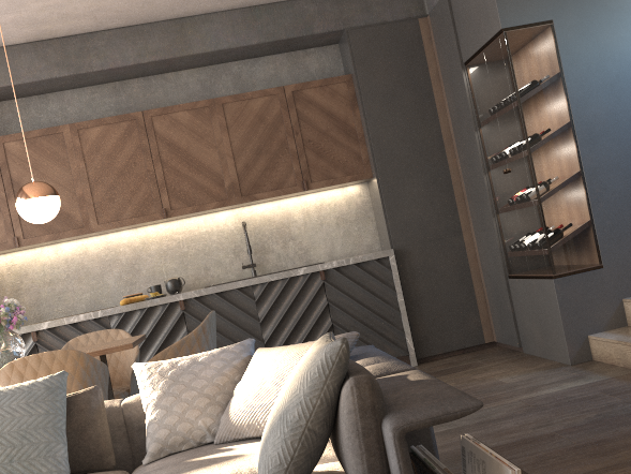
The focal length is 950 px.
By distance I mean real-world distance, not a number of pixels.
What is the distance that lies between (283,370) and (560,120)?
3.17m

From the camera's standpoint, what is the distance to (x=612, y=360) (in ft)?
18.4

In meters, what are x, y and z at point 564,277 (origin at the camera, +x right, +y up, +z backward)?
(1.59, -0.26, -5.95)

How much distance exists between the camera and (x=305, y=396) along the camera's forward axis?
8.39 feet

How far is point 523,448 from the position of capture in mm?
4090

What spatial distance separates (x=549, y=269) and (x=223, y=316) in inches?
103

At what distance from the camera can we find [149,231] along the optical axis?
26.0 ft

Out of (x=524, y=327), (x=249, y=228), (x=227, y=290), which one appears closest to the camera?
(x=524, y=327)

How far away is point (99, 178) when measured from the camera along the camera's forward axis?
24.8 feet

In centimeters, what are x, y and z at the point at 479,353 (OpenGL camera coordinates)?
(130, -92, -742)

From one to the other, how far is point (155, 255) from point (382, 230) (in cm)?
188

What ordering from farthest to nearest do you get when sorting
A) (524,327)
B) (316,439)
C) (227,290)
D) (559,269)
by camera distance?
1. (227,290)
2. (524,327)
3. (559,269)
4. (316,439)

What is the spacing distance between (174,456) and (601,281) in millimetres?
3358

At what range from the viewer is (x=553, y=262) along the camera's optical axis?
19.5 feet

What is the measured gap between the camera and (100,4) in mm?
6826

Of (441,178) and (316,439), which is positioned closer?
(316,439)

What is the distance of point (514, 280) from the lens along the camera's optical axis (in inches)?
267

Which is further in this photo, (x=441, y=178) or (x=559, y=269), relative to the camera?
(x=441, y=178)

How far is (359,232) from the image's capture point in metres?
8.07

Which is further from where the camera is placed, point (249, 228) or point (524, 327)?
point (249, 228)

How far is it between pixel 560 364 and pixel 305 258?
2653mm

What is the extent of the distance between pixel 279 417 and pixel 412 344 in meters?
4.93

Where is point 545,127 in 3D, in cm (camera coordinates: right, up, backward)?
(147, 70, -598)
